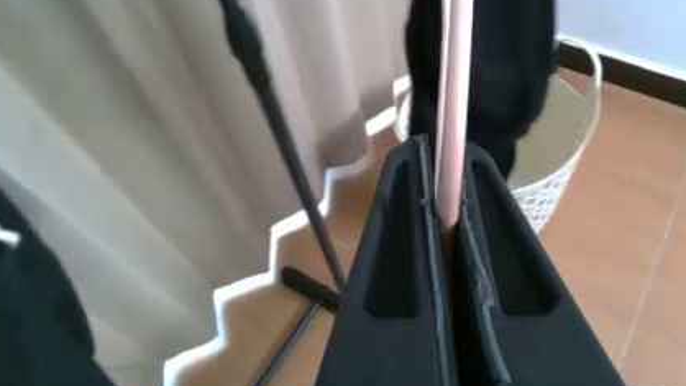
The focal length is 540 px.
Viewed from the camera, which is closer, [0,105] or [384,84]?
[0,105]

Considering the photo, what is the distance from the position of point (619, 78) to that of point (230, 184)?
112.6 centimetres

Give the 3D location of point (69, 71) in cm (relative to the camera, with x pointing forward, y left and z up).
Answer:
(74.9, 36.2, 16.3)

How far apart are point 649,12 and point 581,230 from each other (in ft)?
1.95

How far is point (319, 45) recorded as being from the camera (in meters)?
1.12

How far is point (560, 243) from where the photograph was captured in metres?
1.26

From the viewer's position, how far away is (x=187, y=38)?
0.90 metres

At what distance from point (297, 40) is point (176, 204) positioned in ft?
1.31

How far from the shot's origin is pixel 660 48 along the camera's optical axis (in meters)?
1.35

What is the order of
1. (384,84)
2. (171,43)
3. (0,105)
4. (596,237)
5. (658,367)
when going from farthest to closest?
(384,84) → (596,237) → (658,367) → (171,43) → (0,105)

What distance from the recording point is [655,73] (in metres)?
1.40

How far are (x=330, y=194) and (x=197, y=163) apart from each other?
1.774 ft

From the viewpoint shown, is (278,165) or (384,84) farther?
(384,84)

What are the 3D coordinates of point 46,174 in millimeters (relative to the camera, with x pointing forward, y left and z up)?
(767, 398, 25)

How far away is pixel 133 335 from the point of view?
109.6 centimetres

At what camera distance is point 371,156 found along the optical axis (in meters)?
1.51

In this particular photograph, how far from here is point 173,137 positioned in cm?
90.0

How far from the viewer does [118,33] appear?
29.20 inches

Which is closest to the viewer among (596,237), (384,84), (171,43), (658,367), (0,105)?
(0,105)

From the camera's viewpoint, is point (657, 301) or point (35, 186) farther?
point (657, 301)

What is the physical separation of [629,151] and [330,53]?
0.84 metres

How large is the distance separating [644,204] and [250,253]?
961mm

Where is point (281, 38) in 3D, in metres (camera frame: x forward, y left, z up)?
(1.051, 0.116, 0.300)
